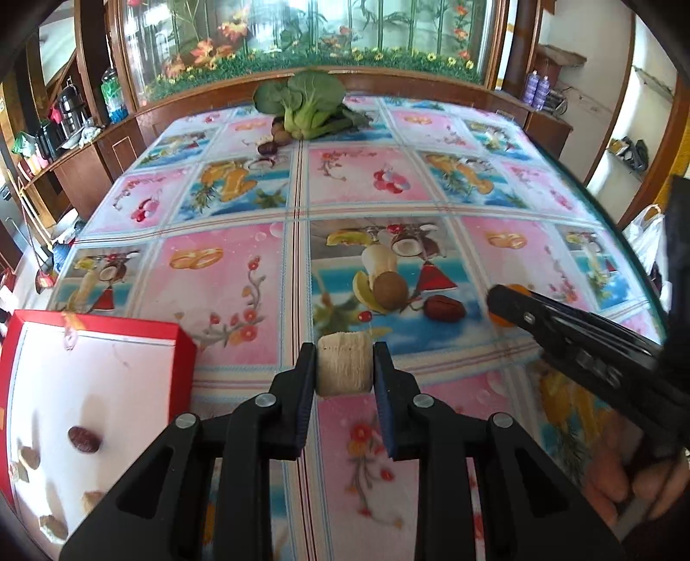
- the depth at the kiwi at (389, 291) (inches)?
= 6.3
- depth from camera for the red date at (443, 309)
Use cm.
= 16.6
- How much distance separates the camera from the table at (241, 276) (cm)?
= 18.5
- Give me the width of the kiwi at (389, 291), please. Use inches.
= 0.9
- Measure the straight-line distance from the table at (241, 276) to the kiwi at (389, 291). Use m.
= 0.106
